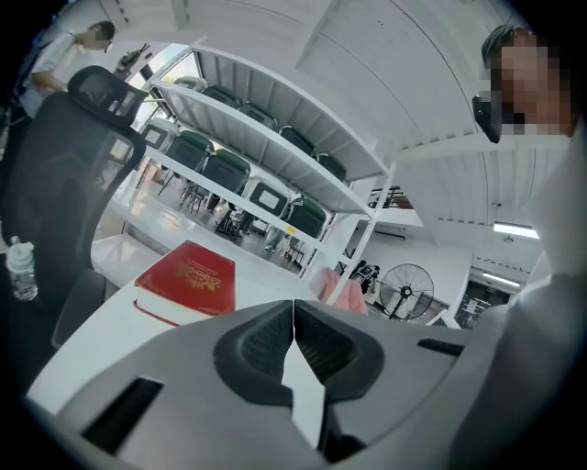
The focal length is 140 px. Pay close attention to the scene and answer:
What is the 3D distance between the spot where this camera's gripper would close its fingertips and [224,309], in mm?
187

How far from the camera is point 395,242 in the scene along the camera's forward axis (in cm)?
413.7

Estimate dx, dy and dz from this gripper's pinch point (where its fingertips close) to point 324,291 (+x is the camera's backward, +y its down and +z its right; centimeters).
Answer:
(-142.5, 62.7, 36.0)

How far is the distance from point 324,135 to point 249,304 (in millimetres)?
1356

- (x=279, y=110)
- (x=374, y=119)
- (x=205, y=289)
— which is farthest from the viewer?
(x=374, y=119)

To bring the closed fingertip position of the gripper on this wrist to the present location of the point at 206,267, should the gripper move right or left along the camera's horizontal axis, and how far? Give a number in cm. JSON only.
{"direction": "left", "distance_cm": 22.7}

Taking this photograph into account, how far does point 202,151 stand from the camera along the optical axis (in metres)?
0.748

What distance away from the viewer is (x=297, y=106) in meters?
0.869

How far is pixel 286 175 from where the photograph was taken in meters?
1.266

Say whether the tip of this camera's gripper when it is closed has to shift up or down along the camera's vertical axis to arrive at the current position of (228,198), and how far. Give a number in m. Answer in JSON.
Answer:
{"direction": "up", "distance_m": 0.242}

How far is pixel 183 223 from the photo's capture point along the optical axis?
1.043 m

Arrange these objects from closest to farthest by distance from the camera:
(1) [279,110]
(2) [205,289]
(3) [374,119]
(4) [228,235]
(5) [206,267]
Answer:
(2) [205,289], (5) [206,267], (1) [279,110], (3) [374,119], (4) [228,235]

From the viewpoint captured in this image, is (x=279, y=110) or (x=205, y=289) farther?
(x=279, y=110)

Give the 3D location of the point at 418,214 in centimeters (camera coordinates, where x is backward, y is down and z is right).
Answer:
(-234.2, -40.8, 267.4)

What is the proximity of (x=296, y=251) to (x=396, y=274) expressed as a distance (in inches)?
111.04

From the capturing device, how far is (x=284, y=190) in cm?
95.4

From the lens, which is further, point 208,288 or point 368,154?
point 368,154

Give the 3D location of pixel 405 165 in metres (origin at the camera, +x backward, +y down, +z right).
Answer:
(-1.861, -1.171, 1.948)

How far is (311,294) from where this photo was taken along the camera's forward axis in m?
1.243

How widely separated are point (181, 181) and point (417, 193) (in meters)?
6.334

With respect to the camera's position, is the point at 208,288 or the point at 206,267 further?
the point at 206,267

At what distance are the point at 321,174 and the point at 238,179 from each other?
54.1 centimetres

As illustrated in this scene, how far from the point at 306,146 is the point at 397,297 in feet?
7.671

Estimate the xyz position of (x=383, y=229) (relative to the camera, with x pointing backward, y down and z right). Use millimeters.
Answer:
(-4643, -133, 3398)

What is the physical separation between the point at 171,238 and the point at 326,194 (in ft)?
4.038

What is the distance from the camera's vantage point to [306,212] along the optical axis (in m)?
0.998

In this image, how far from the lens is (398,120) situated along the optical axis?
50.52 inches
